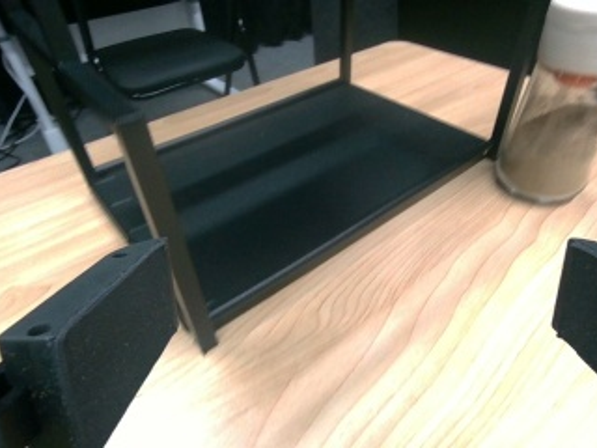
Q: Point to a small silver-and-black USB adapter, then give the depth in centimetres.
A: Small silver-and-black USB adapter not found
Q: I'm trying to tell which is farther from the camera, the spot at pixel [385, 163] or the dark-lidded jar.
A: Not in the image
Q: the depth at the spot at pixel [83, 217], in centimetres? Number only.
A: 26.4
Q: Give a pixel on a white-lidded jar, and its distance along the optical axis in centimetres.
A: [568, 103], 20.2 centimetres
